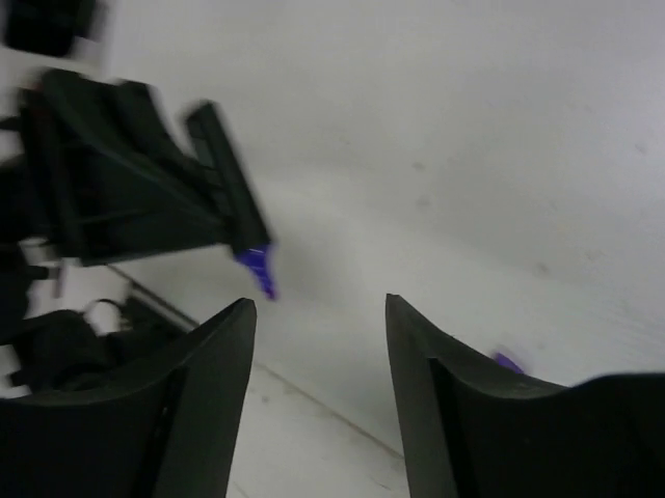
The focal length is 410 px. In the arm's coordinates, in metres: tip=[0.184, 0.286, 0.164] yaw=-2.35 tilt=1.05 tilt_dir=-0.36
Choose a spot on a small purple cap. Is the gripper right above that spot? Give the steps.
Small purple cap: pixel (255, 258)
Spot straight below the gripper: (462, 287)
Gap right in the image ≈ -0.050 m
Gap up in the image ≈ 0.018 m
Image right, in the arm's axes = (cos(yaw), sin(yaw)) = (cos(-2.35), sin(-2.35)) = (-0.703, -0.711)
Image up, in the arm's axes = (-sin(yaw), cos(yaw)) = (0.711, -0.703)
Move = gap right × image right + gap up × image up = -0.050 × (-0.703, -0.711) + 0.018 × (0.711, -0.703) = (0.048, 0.023) m
Target = tip + move = (0.184, 0.286) + (0.048, 0.023) = (0.232, 0.309) m
Length of the move = √(0.048² + 0.023²) = 0.053 m
Lined up (within 0.02 m)? 0.053 ≥ 0.02, so no
